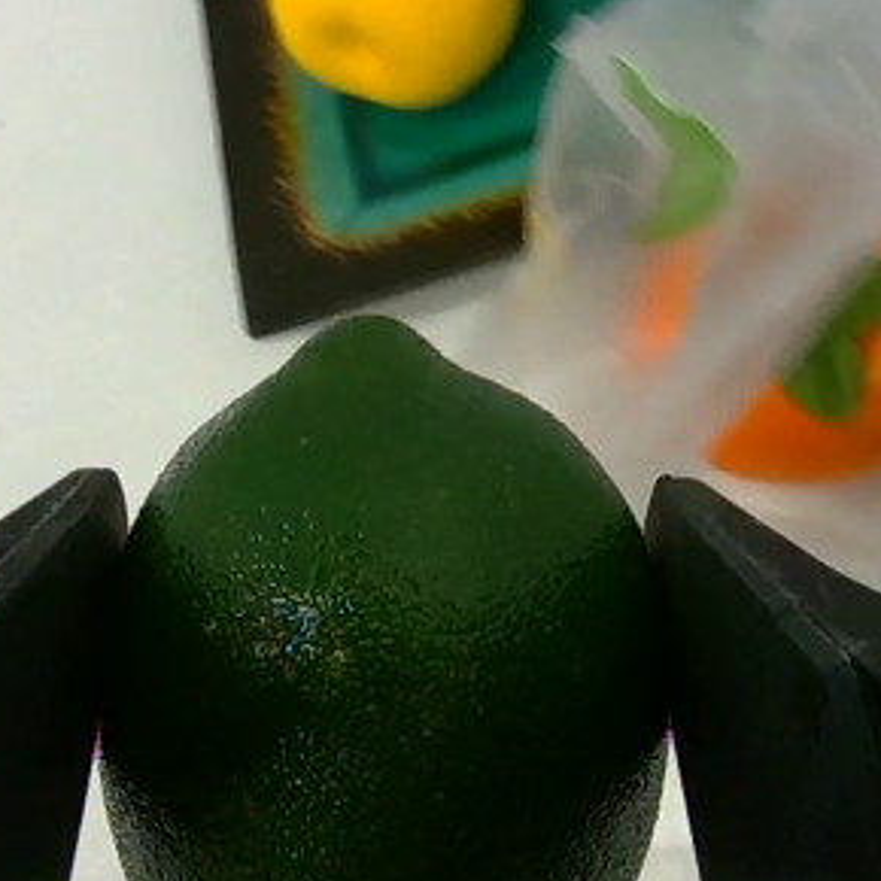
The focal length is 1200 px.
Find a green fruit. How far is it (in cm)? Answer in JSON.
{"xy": [384, 642], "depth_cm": 10.8}
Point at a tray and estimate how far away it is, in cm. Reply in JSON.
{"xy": [244, 95], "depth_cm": 41.0}
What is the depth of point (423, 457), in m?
0.121
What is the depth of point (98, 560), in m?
0.133
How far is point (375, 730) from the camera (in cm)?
10.6
